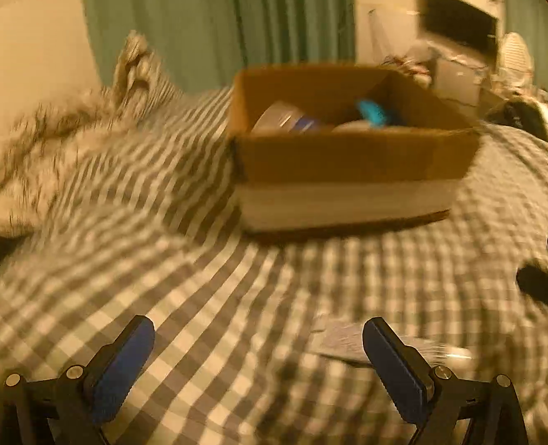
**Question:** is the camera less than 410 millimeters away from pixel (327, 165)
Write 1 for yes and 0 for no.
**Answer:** 1

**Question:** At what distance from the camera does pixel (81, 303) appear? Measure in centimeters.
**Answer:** I'd estimate 9.4 centimeters.

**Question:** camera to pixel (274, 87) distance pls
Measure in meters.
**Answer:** Estimated at 0.288 meters.

